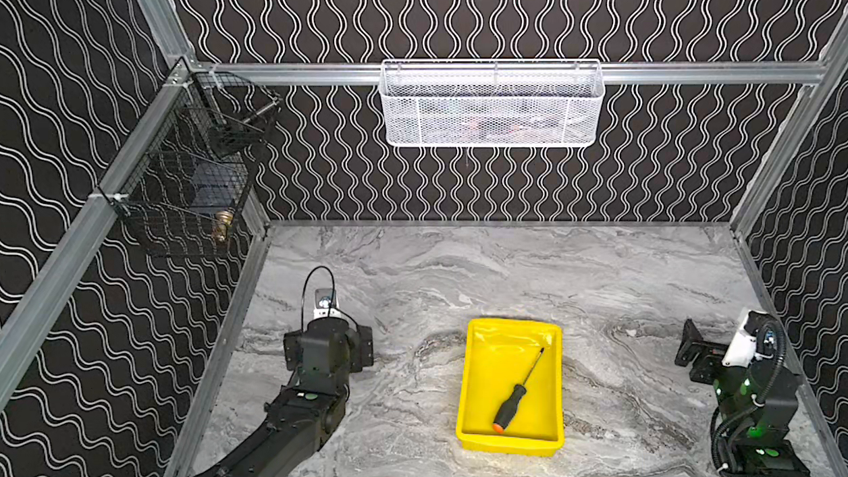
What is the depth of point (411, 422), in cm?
92.1
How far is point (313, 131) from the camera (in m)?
1.073
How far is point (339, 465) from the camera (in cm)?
86.9
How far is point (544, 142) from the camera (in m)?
0.933
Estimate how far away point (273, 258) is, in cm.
116.3
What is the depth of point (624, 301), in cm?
109.2
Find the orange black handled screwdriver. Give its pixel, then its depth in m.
(504, 415), 0.894 m
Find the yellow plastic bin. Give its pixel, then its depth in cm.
(499, 355), 100.5 cm
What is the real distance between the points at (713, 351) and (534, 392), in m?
0.341
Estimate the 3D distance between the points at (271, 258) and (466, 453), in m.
0.641
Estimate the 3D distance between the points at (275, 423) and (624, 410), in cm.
62.6
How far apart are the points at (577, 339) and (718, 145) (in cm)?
53.2
